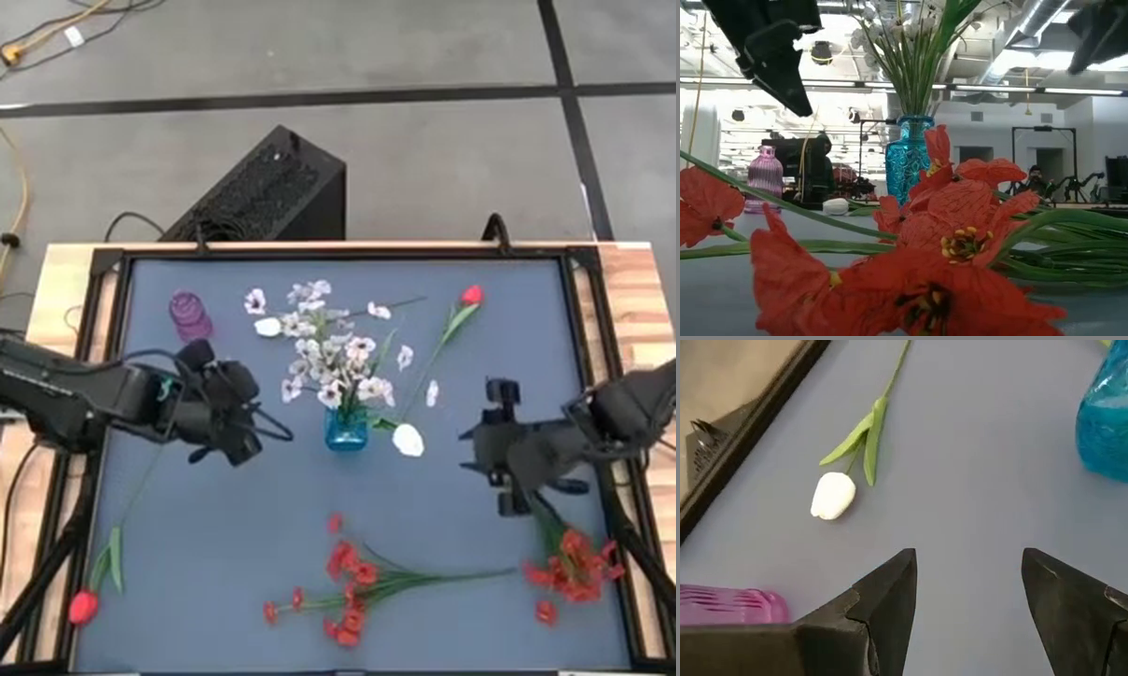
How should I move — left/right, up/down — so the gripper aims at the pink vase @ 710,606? Left by 18.3 cm, then down by 8.8 cm
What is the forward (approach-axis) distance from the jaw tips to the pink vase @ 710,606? 8.8 cm
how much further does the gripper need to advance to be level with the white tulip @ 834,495 17.3 cm
